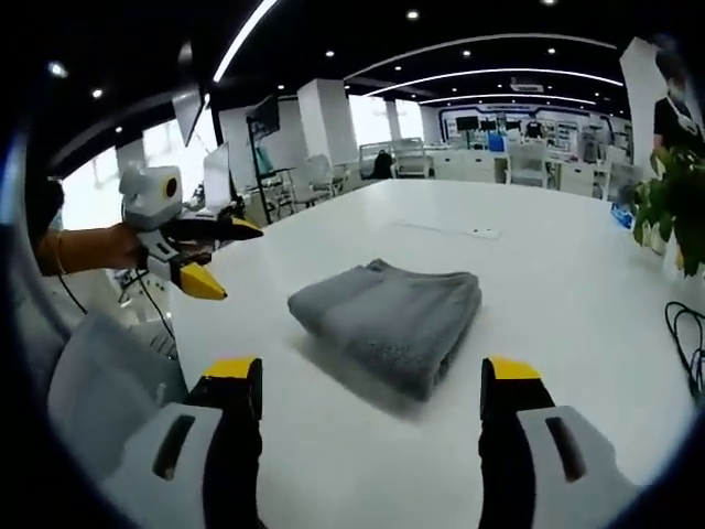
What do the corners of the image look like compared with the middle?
The corners are dark, with the wide-angle view fading to black around the edges.
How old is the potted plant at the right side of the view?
I can't tell its age from a photo.
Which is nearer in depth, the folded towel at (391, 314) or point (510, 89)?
The folded towel at (391, 314).
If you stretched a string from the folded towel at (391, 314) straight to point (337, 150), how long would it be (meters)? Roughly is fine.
About 4.7m.
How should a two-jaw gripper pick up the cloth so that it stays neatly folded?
Grip all of its layers together along one edge and lift it slowly and level.
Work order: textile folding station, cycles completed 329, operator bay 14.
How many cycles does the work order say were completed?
329 cycles
